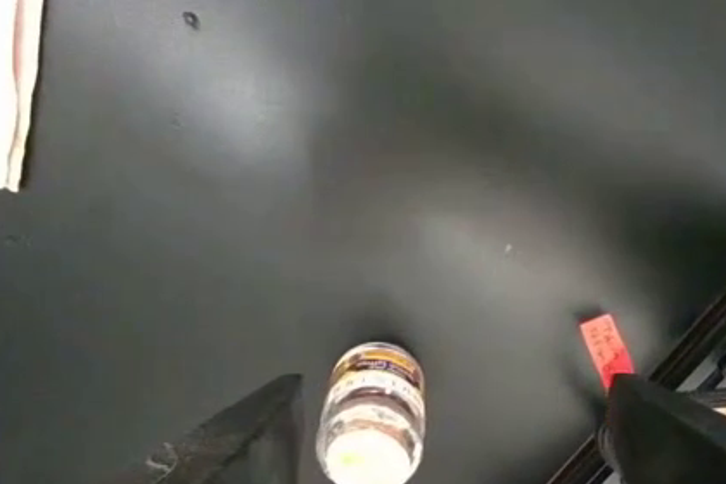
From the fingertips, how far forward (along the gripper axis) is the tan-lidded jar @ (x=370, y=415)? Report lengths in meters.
approximately 0.076 metres
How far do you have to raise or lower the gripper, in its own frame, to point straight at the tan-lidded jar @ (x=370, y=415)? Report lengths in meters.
down 0.050 metres
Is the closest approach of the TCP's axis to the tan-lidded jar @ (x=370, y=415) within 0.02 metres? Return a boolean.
false
